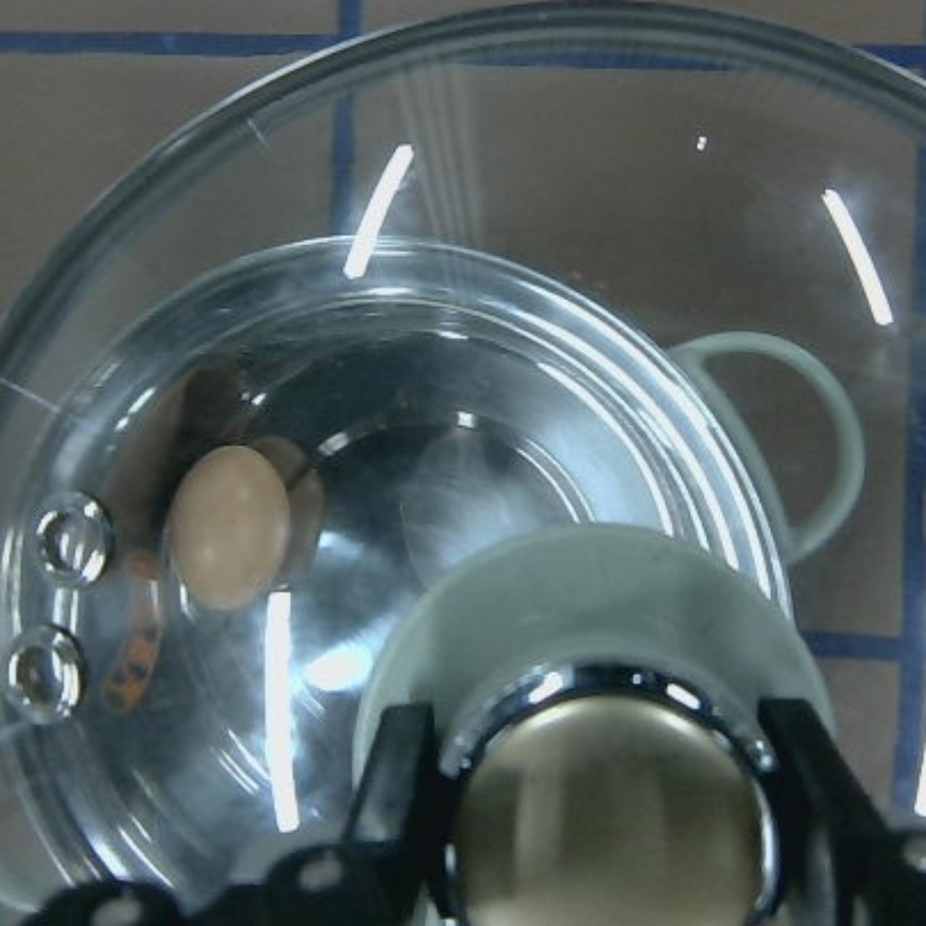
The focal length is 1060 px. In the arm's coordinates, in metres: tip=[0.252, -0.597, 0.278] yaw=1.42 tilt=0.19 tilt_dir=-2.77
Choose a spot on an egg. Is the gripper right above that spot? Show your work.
Egg: at (238, 565)
Going straight down, the gripper lands at: (595, 767)
Error right in the image ≈ -0.087 m
Error up in the image ≈ 0.021 m
Image right, in the arm's axes = (cos(yaw), sin(yaw)) = (cos(1.42), sin(1.42)) = (0.150, 0.989)
Image up, in the arm's axes = (-sin(yaw), cos(yaw)) = (-0.989, 0.150)
Move = error right · image right + error up · image up = -0.087 · (0.150, 0.989) + 0.021 · (-0.989, 0.150) = (-0.034, -0.083) m
New position = tip + move = (0.252, -0.597) + (-0.034, -0.083) = (0.218, -0.680) m
Distance to move = √((-0.034)² + (-0.083)²) = 0.090 m
Lined up (within 0.02 m)? 0.090 ≥ 0.02, so no
